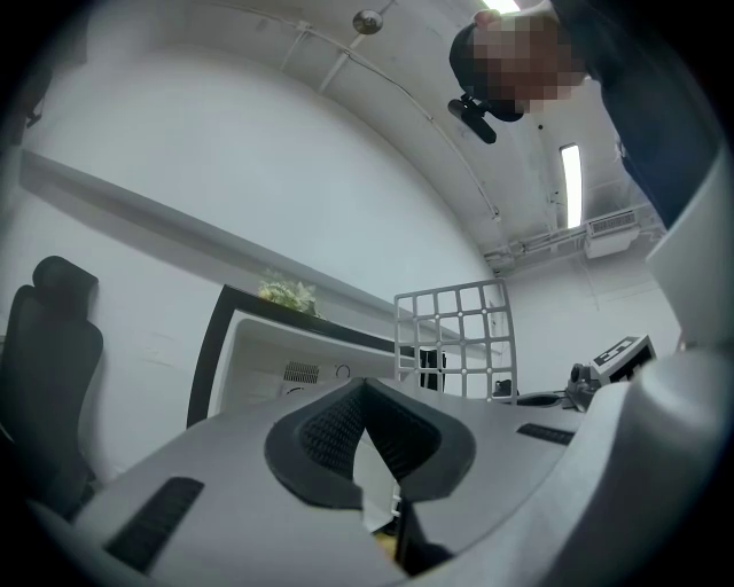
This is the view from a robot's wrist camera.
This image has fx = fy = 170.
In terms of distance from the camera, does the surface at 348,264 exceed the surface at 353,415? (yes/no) Yes.
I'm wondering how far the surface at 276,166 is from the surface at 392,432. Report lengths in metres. 0.907 m.
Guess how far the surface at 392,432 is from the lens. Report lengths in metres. 0.076 m.
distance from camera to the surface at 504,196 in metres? 1.577 m.
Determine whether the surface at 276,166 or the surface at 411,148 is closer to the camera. The surface at 276,166.
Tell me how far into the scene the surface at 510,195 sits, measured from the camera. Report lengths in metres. 1.531 m.
